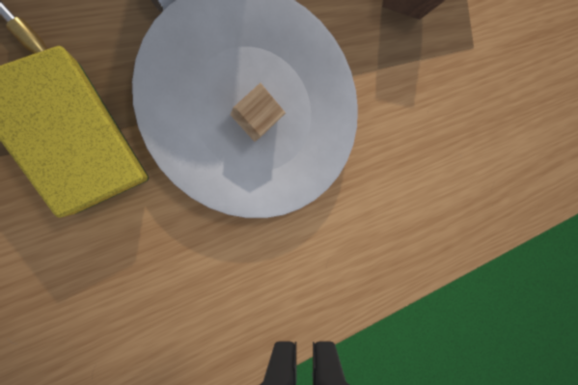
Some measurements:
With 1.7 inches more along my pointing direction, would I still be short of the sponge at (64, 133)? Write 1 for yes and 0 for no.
1
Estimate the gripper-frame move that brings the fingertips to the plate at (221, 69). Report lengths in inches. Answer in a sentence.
Travel 2.6 inches to the left, 6.0 inches up and 6.2 inches forward.
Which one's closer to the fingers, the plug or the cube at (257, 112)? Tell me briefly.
The closer one is the cube.
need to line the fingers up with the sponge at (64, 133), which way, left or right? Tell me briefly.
Confirmed: left.
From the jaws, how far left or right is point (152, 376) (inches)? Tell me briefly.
Close to 5.2 inches to the left.
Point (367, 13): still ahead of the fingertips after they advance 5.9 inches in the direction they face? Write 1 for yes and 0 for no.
1
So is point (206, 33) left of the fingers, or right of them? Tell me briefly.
Left, that's it.
